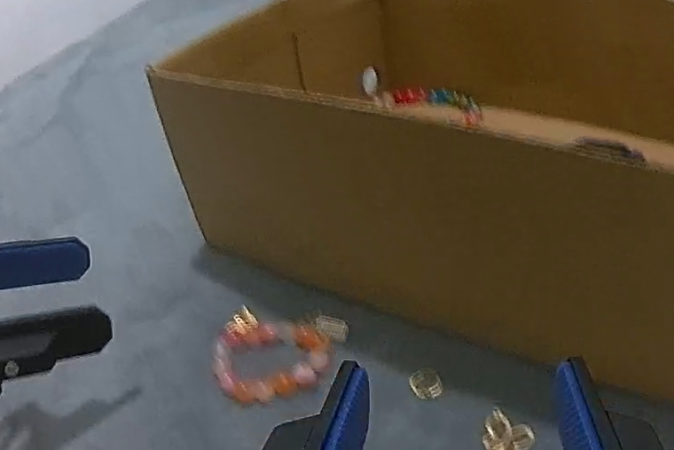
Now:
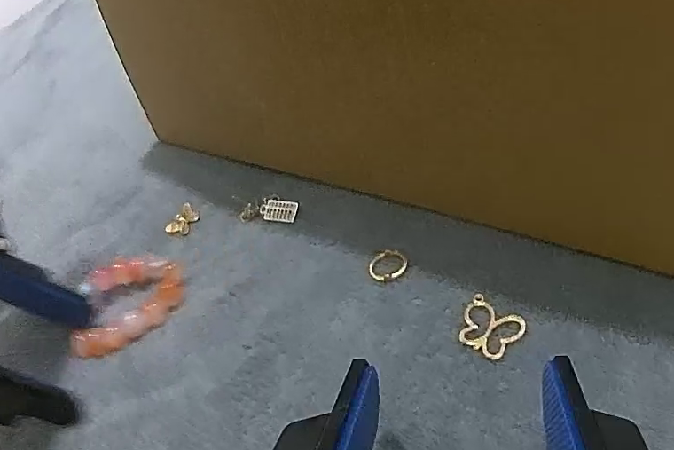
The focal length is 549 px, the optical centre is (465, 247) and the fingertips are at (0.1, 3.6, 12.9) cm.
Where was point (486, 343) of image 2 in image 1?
[504, 448]
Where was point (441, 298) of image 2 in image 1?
[468, 411]
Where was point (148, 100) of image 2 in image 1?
[202, 211]
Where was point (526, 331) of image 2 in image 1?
[533, 440]
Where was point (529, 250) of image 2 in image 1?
[535, 373]
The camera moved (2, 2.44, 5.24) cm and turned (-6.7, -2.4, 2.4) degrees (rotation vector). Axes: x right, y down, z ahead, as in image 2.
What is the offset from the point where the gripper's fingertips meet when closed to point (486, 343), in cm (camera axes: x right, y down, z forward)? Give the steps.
Same point in image 1: (504, 448)
Lens distortion: small
Without the rotation = (504, 448) rotated by (6.7, 2.4, -2.4) degrees = (532, 376)
Disparity in x = 532 - 486 = 46 px
Pixels from centre = 532 - 465 = 67 px
Depth = (focal length · move right - pixels from centre · move ahead) / disparity = (549 · 2 - 67 · 5.24) / 46 = (1098 - 351.08) / 46 = 746.92 / 46 = 16.2 cm
Right of the camera = (x - centre x) · depth / focal length = (486 - 465) · 16.2 / 549 = 0.6 cm
Down from the camera = (y - centre y) · depth / focal length = (343 - 247) · 16.2 / 549 = 2.8 cm
Offset = (right, down, depth) - fingertips = (0.6, 2.8, 16.2) - (0.1, 3.6, 12.9) = (0.5, -0.8, 3.3) cm
Between the fingers? no
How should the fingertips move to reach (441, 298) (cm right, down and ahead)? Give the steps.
Same point in image 1: (468, 411)
Lens distortion: small
Without the rotation = (468, 411) rotated by (6.7, 2.4, -2.4) degrees = (496, 343)
Disparity in x = 496 - 441 = 55 px
Pixels from centre = 496 - 465 = 31 px
Depth = (focal length · move right - pixels from centre · move ahead) / disparity = (549 · 2 - 31 · 5.24) / 55 = (1098 - 162.44) / 55 = 935.56 / 55 = 17.0 cm
Right of the camera = (x - centre x) · depth / focal length = (441 - 465) · 17.0 / 549 = -0.7 cm
Down from the camera = (y - centre y) · depth / focal length = (298 - 247) · 17.0 / 549 = 1.6 cm
Offset = (right, down, depth) - fingertips = (-0.7, 1.6, 17.0) - (0.1, 3.6, 12.9) = (-0.8, -2.0, 4.1) cm
Between the fingers? no
